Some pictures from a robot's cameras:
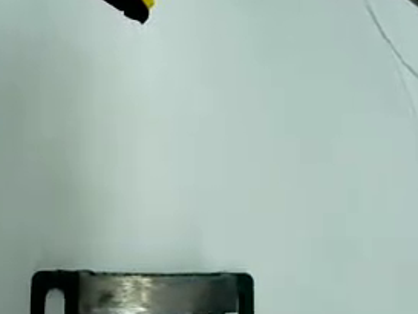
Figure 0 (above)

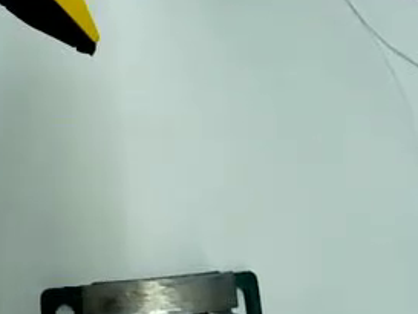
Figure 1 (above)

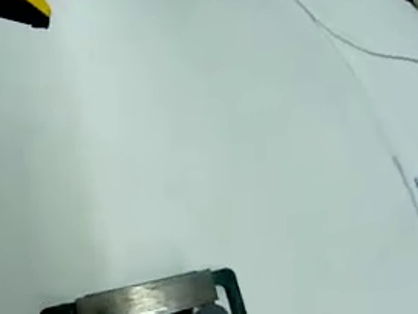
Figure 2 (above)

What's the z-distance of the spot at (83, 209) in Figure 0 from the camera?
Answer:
0.184 m.
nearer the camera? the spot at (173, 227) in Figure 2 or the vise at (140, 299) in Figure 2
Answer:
The vise at (140, 299) in Figure 2.
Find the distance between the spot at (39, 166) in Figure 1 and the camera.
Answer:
0.203 m.
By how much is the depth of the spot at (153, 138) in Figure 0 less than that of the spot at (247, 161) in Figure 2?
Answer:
0.063 m.
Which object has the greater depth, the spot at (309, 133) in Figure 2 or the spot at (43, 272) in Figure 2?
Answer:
The spot at (309, 133) in Figure 2.
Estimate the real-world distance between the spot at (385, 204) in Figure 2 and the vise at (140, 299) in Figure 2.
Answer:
0.270 m.
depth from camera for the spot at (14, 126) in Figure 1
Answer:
0.212 m.
